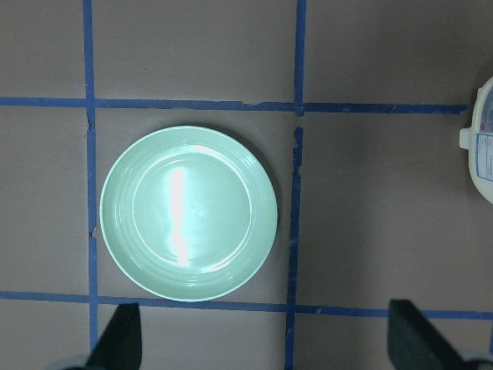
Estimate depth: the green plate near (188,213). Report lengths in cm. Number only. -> 48.1
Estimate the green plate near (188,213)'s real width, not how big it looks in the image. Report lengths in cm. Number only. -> 20.6
